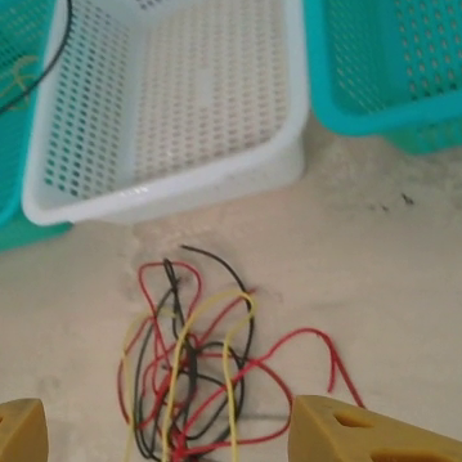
Q: Forward gap along the approach axis between gripper tips and the teal basket at x=426, y=67?
A: 345 millimeters.
Q: Exercise: find the lateral displacement from the fingertips to the teal basket at x=426, y=67.
A: Right by 200 millimeters.
Q: Vertically, in the tool's frame, how far is it from the tool tip's line to the teal basket at x=426, y=67?
A: Up by 14 millimeters.
